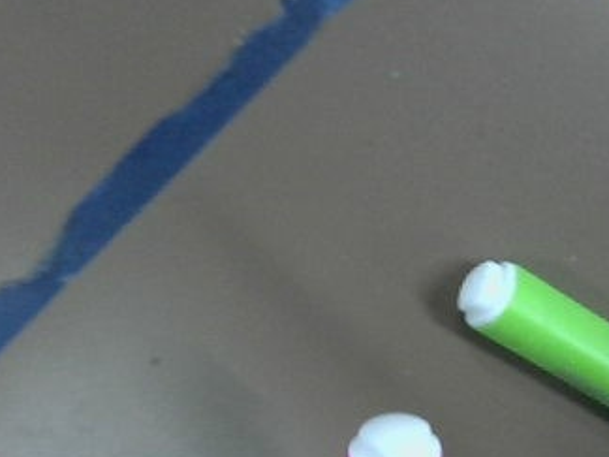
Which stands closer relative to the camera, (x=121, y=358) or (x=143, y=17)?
(x=143, y=17)

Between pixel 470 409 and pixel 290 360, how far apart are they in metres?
0.043

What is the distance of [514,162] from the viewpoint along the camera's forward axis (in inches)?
7.22

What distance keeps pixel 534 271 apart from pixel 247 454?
78 millimetres

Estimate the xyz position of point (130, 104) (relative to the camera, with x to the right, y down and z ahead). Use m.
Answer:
(-0.035, -0.025, 0.180)

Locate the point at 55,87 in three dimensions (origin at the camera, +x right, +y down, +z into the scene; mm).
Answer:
(-50, -28, 179)

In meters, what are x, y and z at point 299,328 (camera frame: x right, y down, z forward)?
(-0.001, 0.022, 0.193)

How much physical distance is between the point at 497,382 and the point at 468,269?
28 millimetres

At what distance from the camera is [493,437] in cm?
20.0

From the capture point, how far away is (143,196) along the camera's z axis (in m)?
0.186

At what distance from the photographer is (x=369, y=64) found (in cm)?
17.8

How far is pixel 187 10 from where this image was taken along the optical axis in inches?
6.87

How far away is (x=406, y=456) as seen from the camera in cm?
13.8

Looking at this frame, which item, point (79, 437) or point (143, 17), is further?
point (79, 437)

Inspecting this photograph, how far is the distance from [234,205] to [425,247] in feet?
0.138

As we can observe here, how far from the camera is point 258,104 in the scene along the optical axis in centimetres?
18.0

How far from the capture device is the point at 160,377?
19.7 centimetres

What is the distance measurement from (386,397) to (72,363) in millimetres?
71

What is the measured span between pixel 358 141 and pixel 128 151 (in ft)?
0.156

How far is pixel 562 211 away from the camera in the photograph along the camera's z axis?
186 mm

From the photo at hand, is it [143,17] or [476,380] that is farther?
[476,380]
